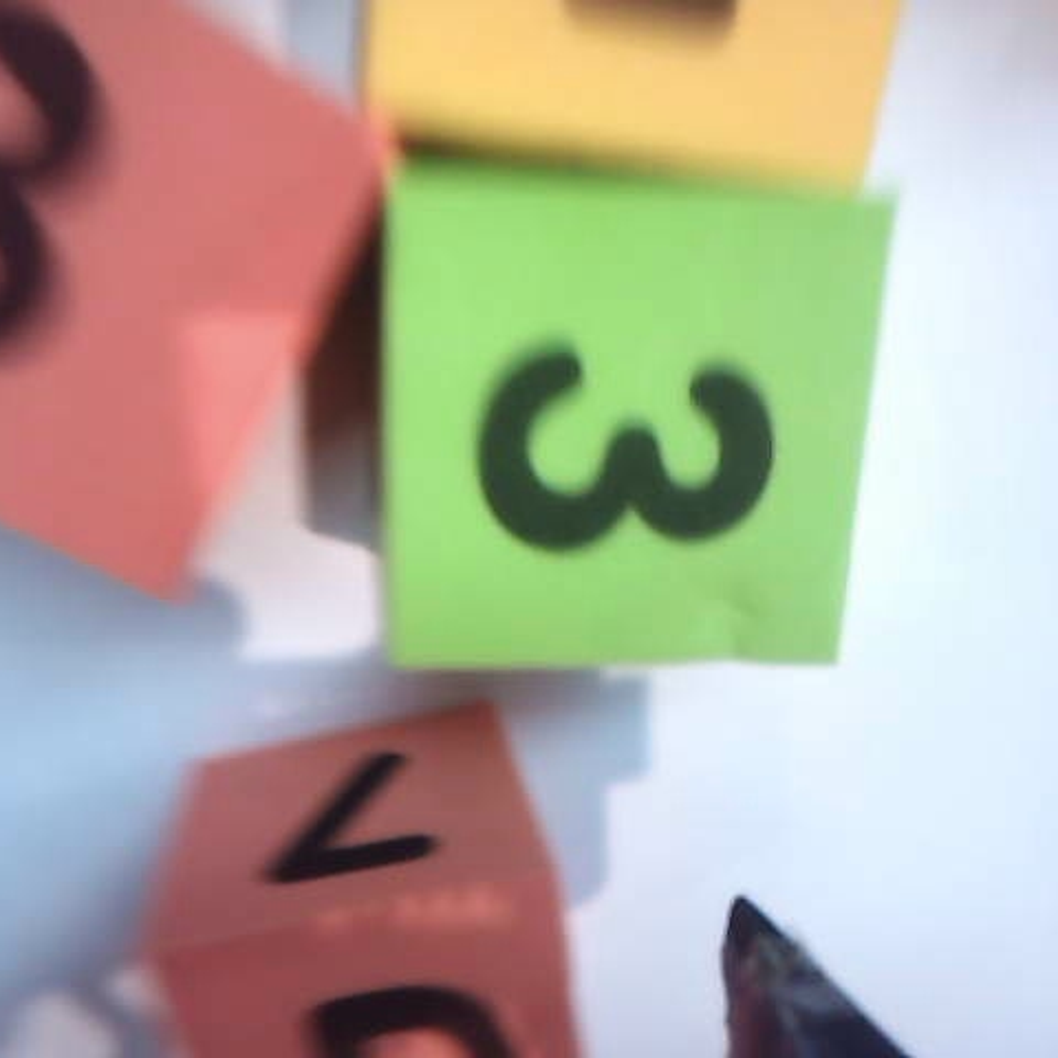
Estimate the green block's real width, not how big it looks in the image.
A. 110 mm
B. 74 mm
C. 50 mm
D. 163 mm
=> C
